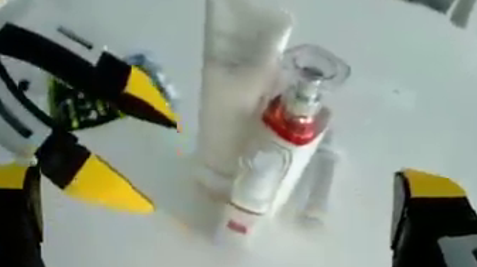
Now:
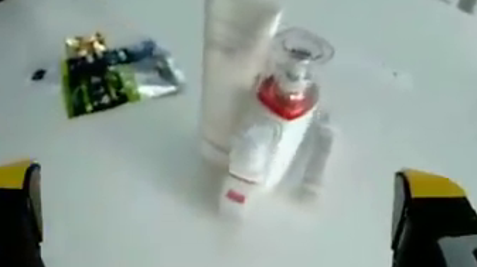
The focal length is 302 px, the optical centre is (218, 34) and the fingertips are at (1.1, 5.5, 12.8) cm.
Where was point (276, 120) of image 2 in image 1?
[285, 146]
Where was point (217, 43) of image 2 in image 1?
[218, 58]
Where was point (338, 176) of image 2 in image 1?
[342, 201]
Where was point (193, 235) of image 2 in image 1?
[191, 266]
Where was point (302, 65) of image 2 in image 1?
[313, 85]
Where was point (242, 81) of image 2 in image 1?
[246, 100]
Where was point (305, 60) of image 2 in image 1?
[316, 79]
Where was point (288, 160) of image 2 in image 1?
[292, 185]
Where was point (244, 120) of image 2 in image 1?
[248, 145]
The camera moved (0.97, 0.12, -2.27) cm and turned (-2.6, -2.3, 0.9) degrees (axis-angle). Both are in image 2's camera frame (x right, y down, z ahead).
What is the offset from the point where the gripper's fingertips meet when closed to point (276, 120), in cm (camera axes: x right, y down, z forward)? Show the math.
In image 1: (285, 146)
Lens distortion: too large to triangulate
Estimated depth ≈ 19.9 cm
Right of the camera ≈ 4.0 cm
Down from the camera ≈ 6.0 cm
Offset = (right, down, depth) - fingertips = (4.0, 6.0, 19.9) - (1.1, 5.5, 12.8) = (2.9, 0.5, 7.1) cm
Would the fingertips close on that exact spot? no
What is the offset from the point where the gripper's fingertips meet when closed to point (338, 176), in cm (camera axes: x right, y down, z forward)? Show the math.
In image 1: (342, 201)
Lens distortion: too large to triangulate
Estimated depth ≈ 27.9 cm
Right of the camera ≈ 12.8 cm
Down from the camera ≈ 15.2 cm
Offset = (right, down, depth) - fingertips = (12.8, 15.2, 27.9) - (1.1, 5.5, 12.8) = (11.7, 9.7, 15.1) cm
Would the fingertips close on that exact spot? no
